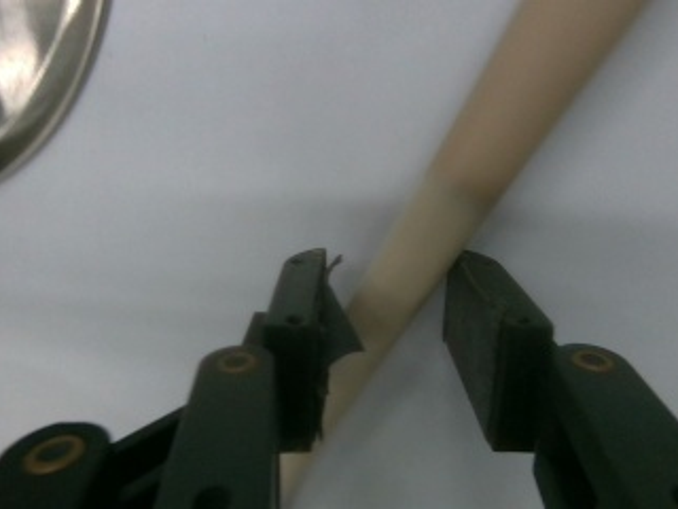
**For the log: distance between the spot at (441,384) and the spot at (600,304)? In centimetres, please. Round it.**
They're about 4 centimetres apart.

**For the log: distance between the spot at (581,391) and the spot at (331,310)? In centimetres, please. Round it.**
They're about 4 centimetres apart.

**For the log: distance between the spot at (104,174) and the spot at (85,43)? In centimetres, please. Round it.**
They're about 3 centimetres apart.

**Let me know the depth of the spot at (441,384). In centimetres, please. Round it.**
I'd estimate 12 centimetres.

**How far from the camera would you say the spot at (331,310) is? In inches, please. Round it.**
Approximately 3 inches.

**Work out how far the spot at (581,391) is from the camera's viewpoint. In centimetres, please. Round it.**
Around 6 centimetres.

